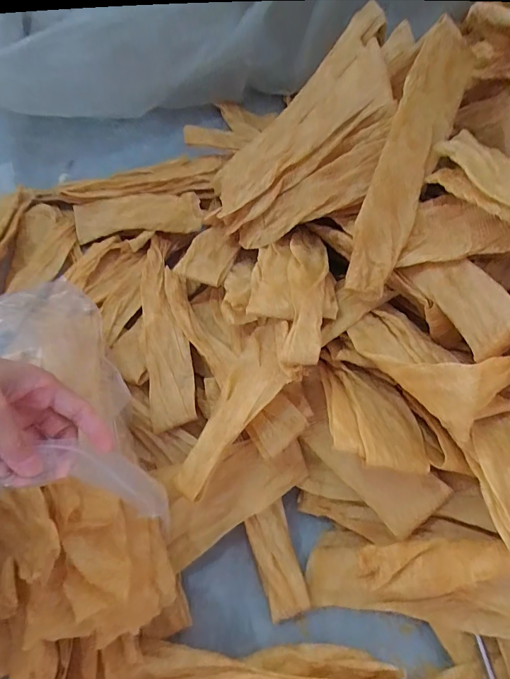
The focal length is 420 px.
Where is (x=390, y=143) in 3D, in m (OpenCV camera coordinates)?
(0.163, -0.237, 0.502)

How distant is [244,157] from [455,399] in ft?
1.955

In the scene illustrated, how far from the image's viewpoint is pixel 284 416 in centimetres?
51.7

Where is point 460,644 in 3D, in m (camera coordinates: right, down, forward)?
(0.239, 0.354, 0.484)

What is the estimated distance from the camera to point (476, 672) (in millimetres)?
473

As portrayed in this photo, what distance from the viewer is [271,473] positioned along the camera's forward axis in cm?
54.3

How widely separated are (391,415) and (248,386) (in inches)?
6.85

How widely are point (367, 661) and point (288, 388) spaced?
12.56 inches

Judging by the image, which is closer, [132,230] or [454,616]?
[454,616]

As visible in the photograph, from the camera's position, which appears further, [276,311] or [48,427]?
[276,311]

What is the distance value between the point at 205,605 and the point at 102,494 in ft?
0.789

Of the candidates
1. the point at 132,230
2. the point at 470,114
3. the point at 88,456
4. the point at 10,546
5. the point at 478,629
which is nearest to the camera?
the point at 88,456

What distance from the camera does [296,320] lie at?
1.573 ft

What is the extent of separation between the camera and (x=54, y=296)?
2.237ft

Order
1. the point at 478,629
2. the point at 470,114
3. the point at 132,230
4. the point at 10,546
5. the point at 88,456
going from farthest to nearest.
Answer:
the point at 132,230, the point at 470,114, the point at 478,629, the point at 10,546, the point at 88,456

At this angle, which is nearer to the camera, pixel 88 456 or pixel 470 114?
pixel 88 456

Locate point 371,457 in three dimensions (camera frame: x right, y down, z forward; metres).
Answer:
(0.115, 0.118, 0.415)

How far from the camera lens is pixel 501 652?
0.476 meters

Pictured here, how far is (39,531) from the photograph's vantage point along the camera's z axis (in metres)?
0.403

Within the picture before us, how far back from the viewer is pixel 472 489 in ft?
1.519

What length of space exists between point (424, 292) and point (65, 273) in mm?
611

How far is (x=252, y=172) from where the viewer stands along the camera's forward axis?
2.241 feet

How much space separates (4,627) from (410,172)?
664mm
